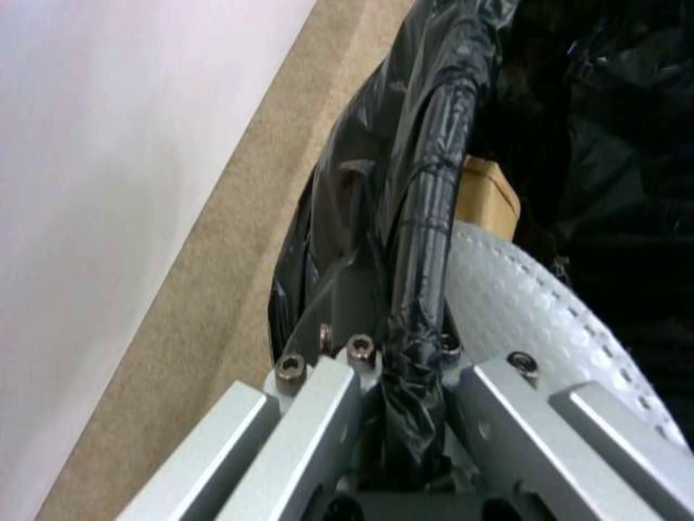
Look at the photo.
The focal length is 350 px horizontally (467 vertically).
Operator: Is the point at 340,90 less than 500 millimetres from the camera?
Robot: no
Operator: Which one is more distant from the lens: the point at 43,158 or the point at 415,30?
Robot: point at 43,158
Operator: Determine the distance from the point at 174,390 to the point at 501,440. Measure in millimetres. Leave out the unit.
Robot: 457
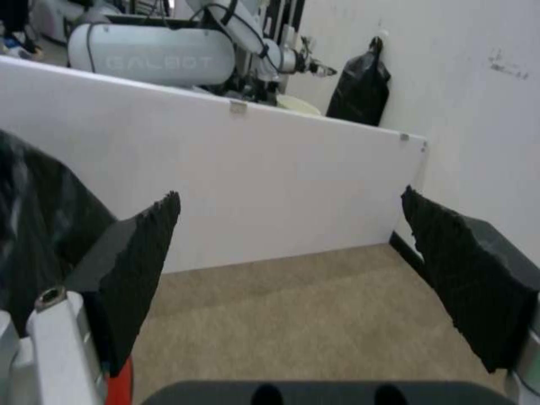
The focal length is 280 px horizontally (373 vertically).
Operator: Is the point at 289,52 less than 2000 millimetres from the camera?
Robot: yes
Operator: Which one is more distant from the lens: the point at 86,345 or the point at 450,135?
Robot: point at 450,135
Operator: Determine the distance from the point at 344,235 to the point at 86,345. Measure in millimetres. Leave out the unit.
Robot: 1067
